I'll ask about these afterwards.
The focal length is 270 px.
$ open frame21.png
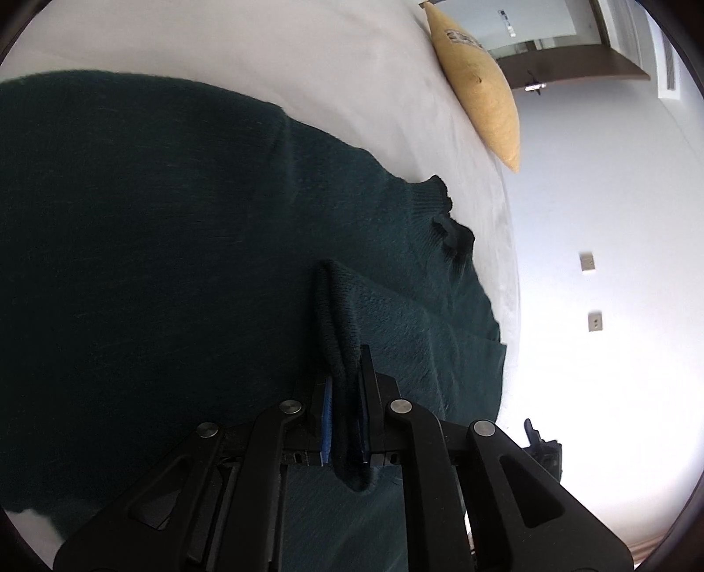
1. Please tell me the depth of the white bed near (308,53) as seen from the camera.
Approximately 20.3 cm.
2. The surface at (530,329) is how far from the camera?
About 141.6 cm from the camera.
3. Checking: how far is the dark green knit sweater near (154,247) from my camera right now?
About 10.5 cm.
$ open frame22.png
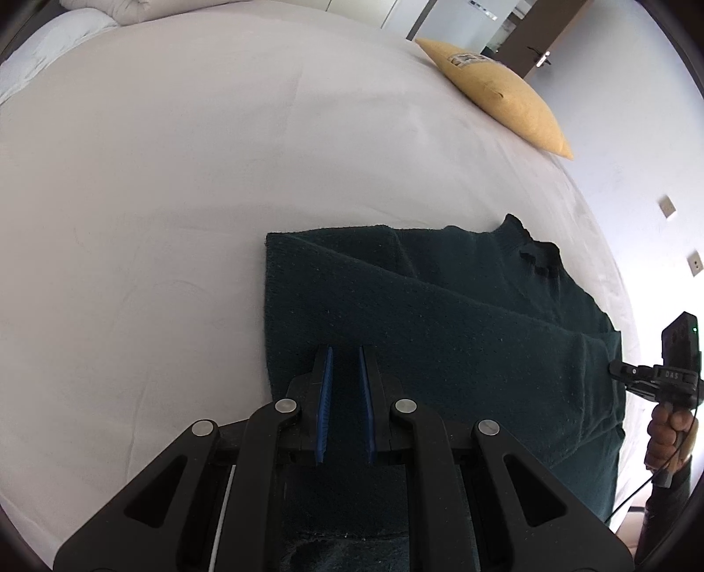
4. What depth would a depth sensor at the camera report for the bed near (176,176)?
Close to 16.0 cm.
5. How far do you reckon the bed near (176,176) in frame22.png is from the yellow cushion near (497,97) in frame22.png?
Just about 67.2 cm.
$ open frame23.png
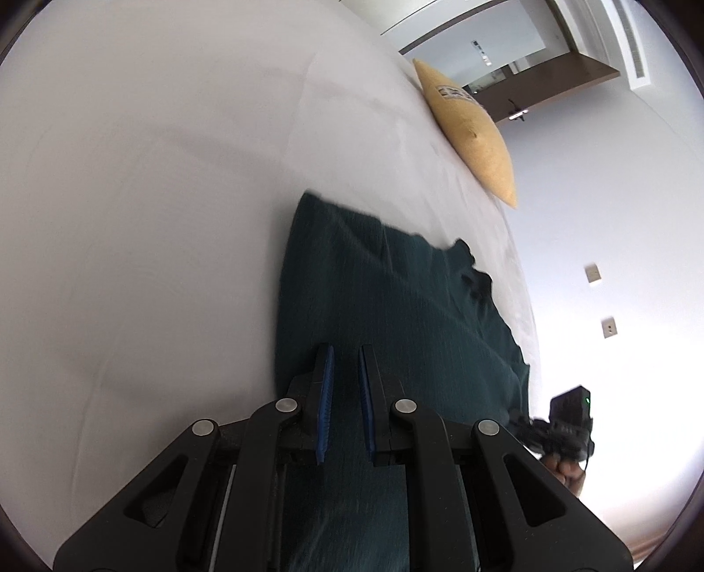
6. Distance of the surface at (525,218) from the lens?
Around 165.4 cm.
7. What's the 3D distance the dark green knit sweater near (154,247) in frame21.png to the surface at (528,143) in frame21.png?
It comes to 240.0 cm.
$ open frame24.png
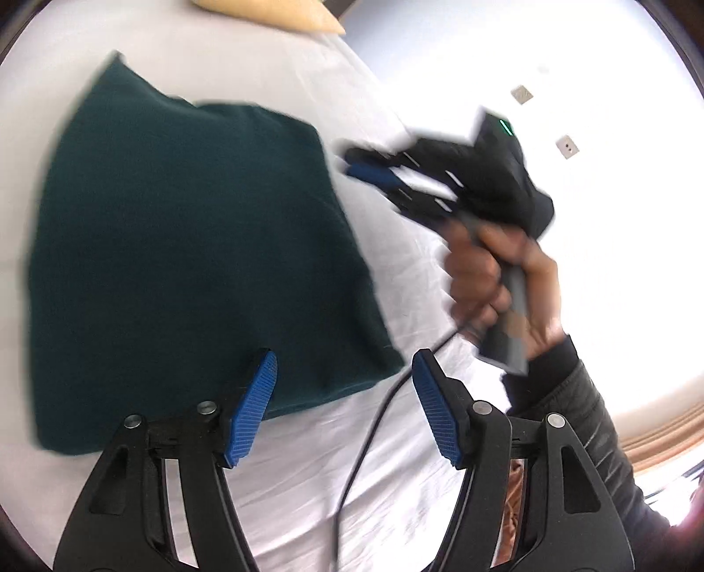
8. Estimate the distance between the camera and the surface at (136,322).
10.6 cm.
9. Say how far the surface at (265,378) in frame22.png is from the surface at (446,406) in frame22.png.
That's roughly 10.5 cm.
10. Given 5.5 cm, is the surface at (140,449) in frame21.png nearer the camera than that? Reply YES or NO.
NO.
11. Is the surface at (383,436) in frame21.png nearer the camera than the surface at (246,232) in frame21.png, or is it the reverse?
The surface at (383,436) in frame21.png is nearer the lens.
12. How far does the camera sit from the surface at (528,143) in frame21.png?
Looks like 155.3 cm.
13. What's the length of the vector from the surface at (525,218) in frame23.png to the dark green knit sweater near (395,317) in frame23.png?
About 206.3 cm apart.
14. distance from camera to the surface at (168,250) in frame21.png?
Roughly 11.0 cm from the viewpoint.
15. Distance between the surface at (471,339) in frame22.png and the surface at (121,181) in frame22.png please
Estimated: 27.6 cm.
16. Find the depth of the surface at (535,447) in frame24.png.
Looks like 5.7 cm.
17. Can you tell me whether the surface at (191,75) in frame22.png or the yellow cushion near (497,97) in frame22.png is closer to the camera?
The surface at (191,75) in frame22.png is closer to the camera.
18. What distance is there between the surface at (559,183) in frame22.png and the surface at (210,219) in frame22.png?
My estimate is 81.6 cm.
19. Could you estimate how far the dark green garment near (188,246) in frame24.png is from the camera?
The camera is 13.4 cm from the dark green garment near (188,246) in frame24.png.
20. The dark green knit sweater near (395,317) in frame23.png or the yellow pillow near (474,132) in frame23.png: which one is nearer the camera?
The dark green knit sweater, I think.
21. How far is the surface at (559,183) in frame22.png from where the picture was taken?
53.1 cm, roughly.
